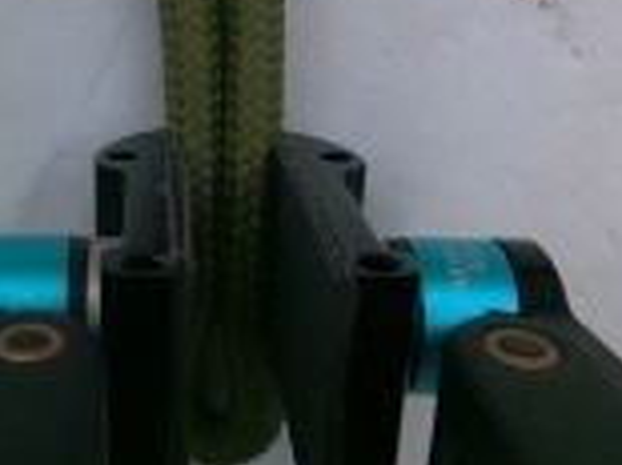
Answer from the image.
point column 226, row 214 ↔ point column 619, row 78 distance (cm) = 5.5
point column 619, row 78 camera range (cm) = 11.5
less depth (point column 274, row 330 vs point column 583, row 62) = point column 274, row 330
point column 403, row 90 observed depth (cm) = 11.0
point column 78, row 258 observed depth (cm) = 7.5
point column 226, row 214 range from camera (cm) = 9.1
